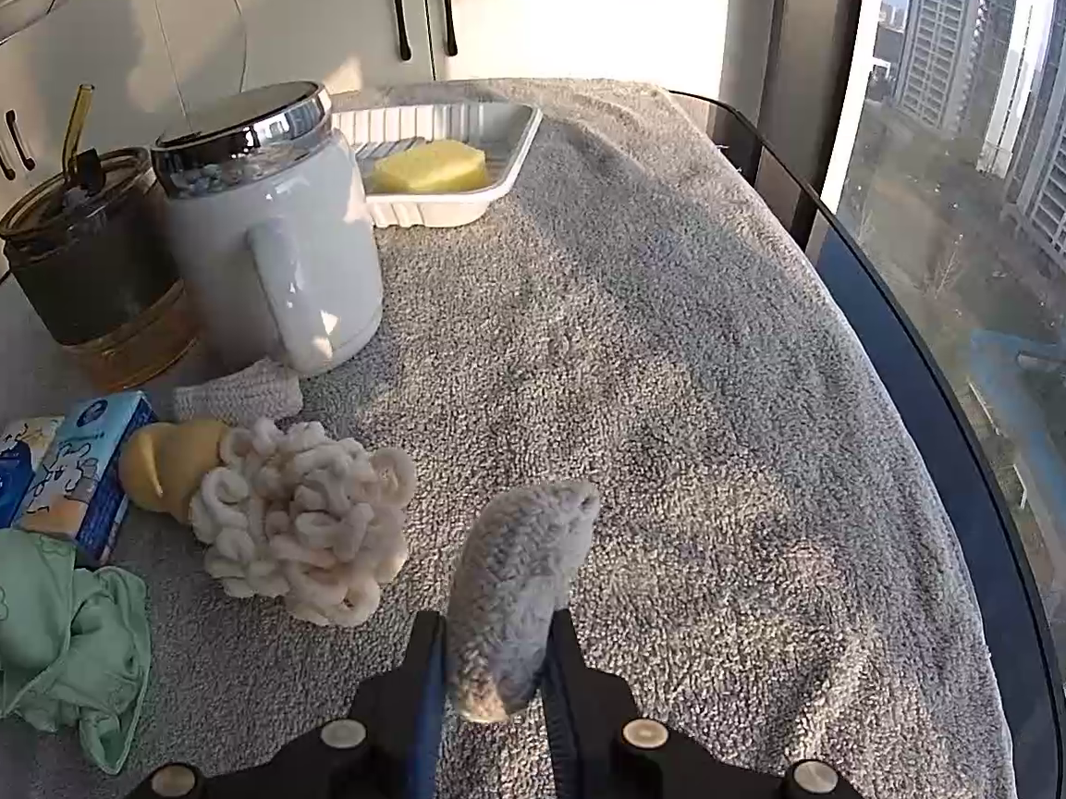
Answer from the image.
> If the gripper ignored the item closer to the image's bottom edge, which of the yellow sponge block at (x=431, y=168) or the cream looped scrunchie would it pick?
The yellow sponge block
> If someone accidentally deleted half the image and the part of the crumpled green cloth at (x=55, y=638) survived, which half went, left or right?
Right
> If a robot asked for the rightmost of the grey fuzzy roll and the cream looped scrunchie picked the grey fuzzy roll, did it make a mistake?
No
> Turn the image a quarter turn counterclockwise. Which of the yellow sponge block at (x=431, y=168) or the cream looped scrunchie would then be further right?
The cream looped scrunchie
